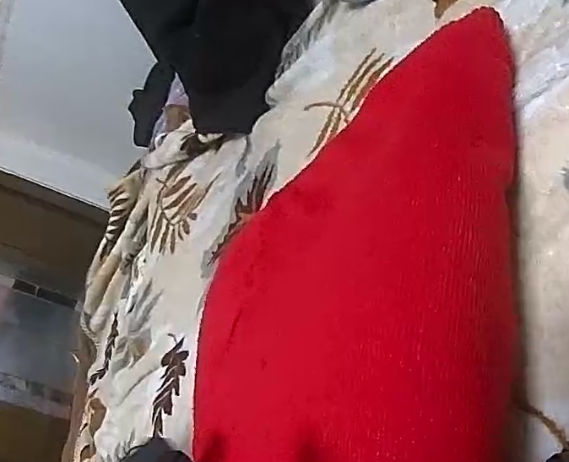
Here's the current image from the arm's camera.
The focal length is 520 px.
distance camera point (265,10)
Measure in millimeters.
Roughly 522 mm from the viewpoint.

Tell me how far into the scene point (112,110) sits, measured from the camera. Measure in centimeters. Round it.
Estimated at 120 cm.

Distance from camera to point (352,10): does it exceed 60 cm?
nope

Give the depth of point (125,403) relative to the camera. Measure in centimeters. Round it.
Depth: 55 cm.

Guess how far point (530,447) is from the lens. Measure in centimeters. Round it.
Roughly 14 cm.

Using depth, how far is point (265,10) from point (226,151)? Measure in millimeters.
Estimated: 173 mm.

